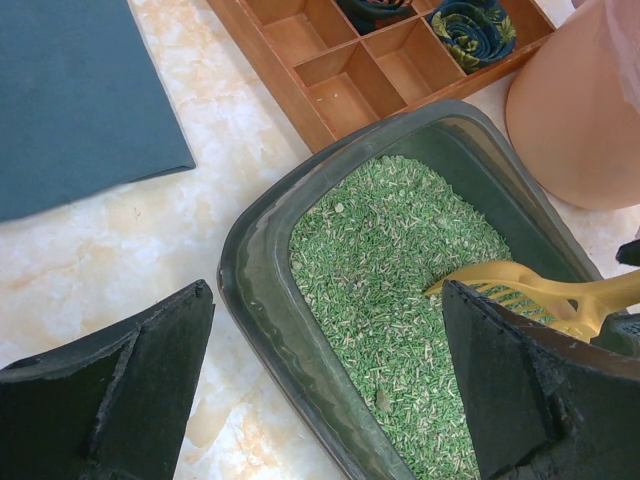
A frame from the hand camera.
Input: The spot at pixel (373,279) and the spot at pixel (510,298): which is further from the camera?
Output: the spot at pixel (373,279)
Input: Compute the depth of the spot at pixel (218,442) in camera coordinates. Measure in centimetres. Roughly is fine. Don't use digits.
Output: twenty-nine centimetres
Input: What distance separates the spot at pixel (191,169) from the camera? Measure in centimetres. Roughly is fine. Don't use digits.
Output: thirty-four centimetres
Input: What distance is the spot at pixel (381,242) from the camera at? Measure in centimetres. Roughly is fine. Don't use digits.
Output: thirty-five centimetres
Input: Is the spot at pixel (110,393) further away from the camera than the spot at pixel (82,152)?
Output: nope
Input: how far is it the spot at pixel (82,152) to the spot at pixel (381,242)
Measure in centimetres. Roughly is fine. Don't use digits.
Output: twenty-six centimetres
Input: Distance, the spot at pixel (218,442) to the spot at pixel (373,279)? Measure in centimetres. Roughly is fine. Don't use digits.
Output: eighteen centimetres
